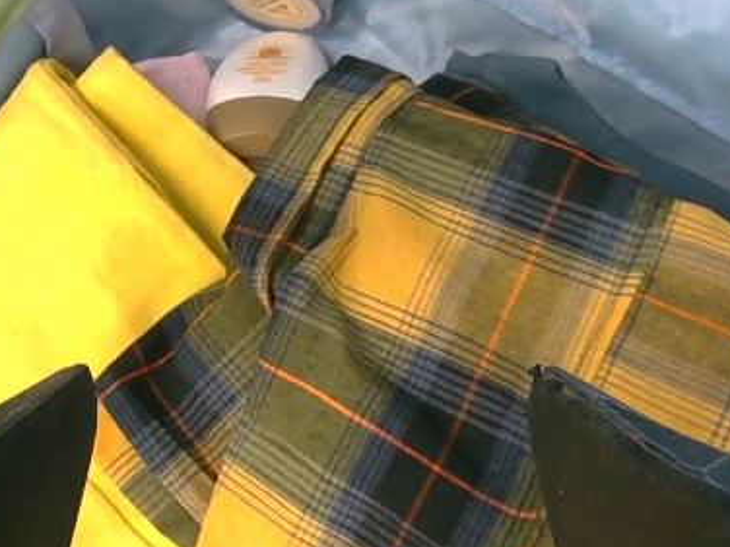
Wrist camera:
Compared with the spot now at the image centre, does the folded yellow cloth @ (26, 270) slip out of the picture earlier or later when the camera turns right?
earlier
If this photo were printed on thin paper and viewed from the back against a light, which side would the yellow plaid shirt @ (476, 386) be on, left or right?
left
